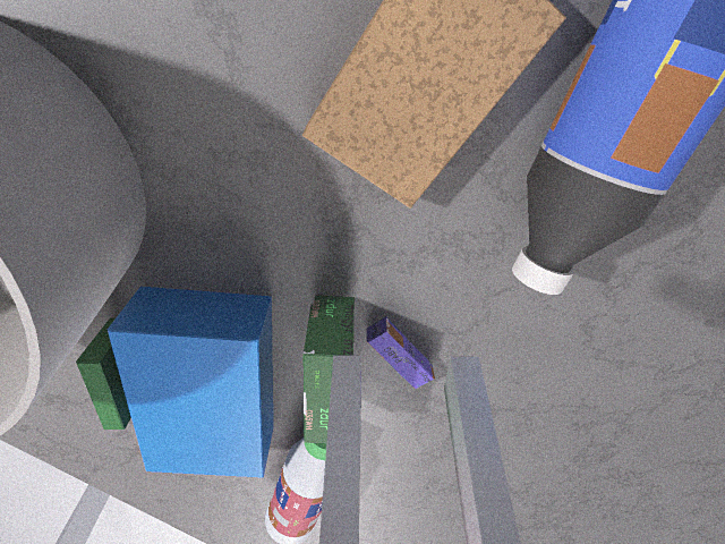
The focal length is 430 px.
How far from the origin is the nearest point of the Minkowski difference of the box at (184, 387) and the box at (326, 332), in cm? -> 2.7
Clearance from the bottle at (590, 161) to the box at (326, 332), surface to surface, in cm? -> 9.8
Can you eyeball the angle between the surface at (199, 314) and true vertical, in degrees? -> 0
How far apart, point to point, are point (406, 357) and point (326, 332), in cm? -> 7.0
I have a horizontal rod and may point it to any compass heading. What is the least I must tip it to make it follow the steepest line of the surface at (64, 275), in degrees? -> 87
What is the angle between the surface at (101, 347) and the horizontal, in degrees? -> 90
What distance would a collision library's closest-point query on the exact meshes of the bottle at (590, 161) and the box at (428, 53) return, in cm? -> 1.6
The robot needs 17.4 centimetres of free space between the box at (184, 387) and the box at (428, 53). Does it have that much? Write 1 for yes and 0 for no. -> 0
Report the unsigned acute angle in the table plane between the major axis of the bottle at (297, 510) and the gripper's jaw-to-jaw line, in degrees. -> 72
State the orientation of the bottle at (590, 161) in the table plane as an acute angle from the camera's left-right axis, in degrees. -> 75
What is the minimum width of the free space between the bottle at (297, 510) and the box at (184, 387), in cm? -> 1.6
